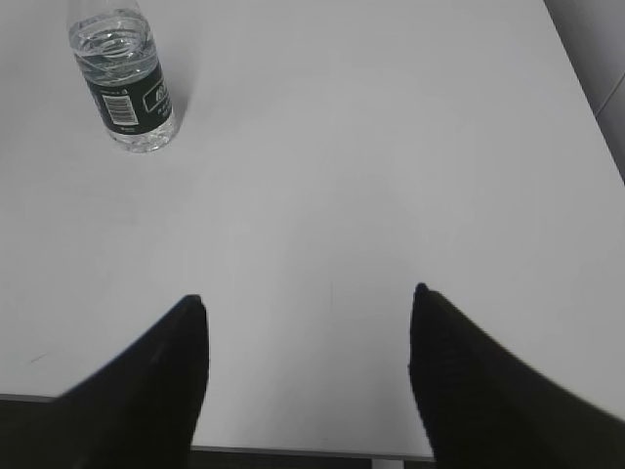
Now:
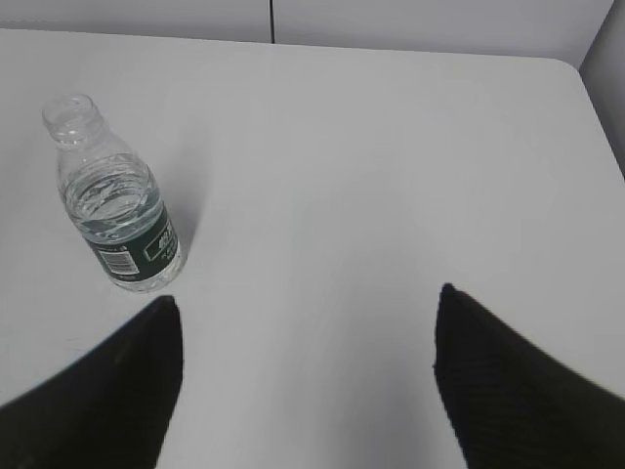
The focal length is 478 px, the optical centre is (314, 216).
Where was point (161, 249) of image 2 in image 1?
[158, 102]
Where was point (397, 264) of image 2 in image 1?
[371, 132]
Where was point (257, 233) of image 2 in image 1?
[243, 108]
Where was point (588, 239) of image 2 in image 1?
[540, 113]
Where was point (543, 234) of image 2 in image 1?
[501, 109]
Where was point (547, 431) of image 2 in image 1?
on the gripper
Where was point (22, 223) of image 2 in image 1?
[26, 99]
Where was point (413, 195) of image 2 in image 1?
[386, 80]
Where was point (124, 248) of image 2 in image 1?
[125, 92]
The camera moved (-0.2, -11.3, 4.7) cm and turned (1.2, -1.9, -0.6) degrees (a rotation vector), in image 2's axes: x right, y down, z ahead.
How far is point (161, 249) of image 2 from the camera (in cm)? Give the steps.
Same point in image 1: (158, 102)
Lens distortion: small
With the camera's turn undone = (158, 102) rotated by (-1.2, 1.9, 0.6) degrees = (177, 112)
Disparity in y = 112 - 249 = -137 px
Pixels from centre = 112 - 216 = -104 px
Depth = (focal length × move down - pixels from centre × move ahead) / disparity = (478 × (-11.3) - (-104) × 4.7) / (-137) = (-5401.4 - (-488.8)) / (-137) = -4912.6 / (-137) = 35.9 cm
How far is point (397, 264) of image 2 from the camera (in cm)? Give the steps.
Same point in image 1: (371, 132)
Lens distortion: small
With the camera's turn undone = (371, 132) rotated by (-1.2, 1.9, 0.6) degrees = (388, 143)
Disparity in y = 143 - 264 = -121 px
Pixels from centre = 143 - 216 = -73 px
Depth = (focal length × move down - pixels from centre × move ahead) / disparity = (478 × (-11.3) - (-73) × 4.7) / (-121) = (-5401.4 - (-343.1)) / (-121) = -5058.3 / (-121) = 41.8 cm
